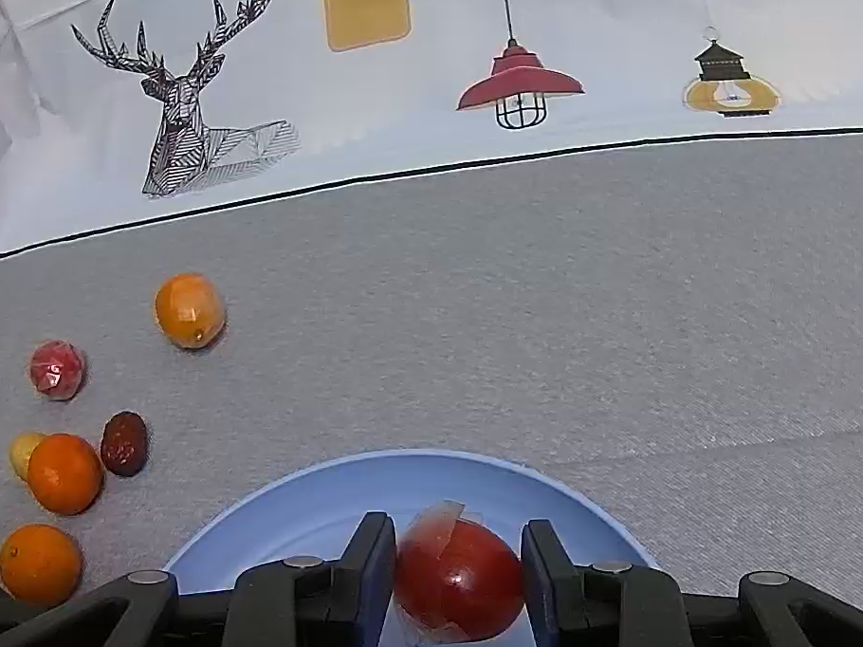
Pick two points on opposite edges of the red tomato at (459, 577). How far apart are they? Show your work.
Physical size ≈ 2.3 cm
Edge pixels: (459, 520), (459, 630)
Apparent size = 630 - 520 = 110 px
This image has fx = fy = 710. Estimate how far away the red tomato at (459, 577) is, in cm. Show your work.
Distance from the camera = focal length × physical size / apparent size = 710 × 2.3 / 110 = 14.8 cm
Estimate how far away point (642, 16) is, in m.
0.424
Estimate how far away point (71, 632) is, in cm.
7.7
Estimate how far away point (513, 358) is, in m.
0.306
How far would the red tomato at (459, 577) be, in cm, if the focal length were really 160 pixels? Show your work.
Distance from the camera = focal length × physical size / apparent size = 160 × 2.3 / 110 = 3.3 cm
